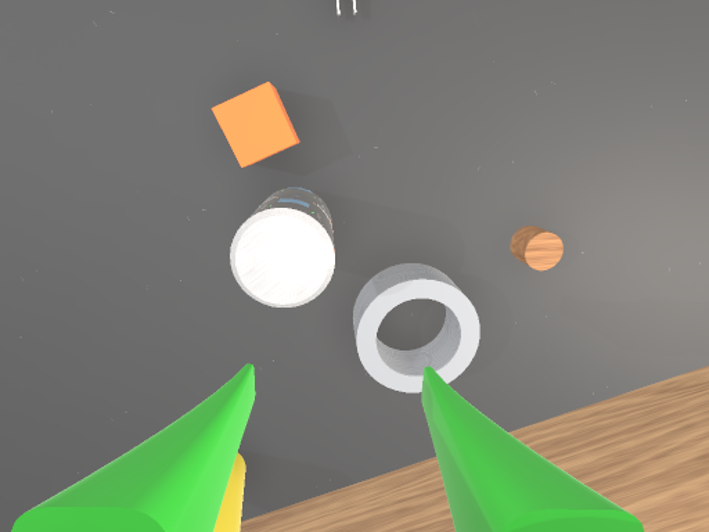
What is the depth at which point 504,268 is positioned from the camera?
40.1 cm

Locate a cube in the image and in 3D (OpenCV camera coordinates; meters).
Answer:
(255, 125), at (-0.073, -0.104, 0.304)

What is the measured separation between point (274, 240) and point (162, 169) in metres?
0.17

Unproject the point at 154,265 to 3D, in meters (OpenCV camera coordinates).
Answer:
(-0.183, -0.001, 0.376)

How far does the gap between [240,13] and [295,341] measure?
0.943ft

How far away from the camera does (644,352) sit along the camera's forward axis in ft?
1.45

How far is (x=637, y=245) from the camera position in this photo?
15.91 inches

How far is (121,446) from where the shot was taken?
1.408 feet

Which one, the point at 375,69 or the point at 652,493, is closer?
the point at 375,69

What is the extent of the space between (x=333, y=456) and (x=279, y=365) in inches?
4.99

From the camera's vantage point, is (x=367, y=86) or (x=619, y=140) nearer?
(x=367, y=86)

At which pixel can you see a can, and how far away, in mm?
(285, 250), 255 mm

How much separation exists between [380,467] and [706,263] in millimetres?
401

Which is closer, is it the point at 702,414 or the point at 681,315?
the point at 681,315

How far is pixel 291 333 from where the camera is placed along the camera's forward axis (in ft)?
1.33

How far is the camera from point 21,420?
16.22 inches

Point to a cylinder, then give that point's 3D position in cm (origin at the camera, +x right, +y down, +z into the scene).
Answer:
(536, 247), at (16.1, -1.7, 36.4)

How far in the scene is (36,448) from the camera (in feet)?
1.39

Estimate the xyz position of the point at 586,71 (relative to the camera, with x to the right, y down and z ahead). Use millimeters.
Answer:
(199, -167, 353)

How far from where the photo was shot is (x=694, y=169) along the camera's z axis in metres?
0.39
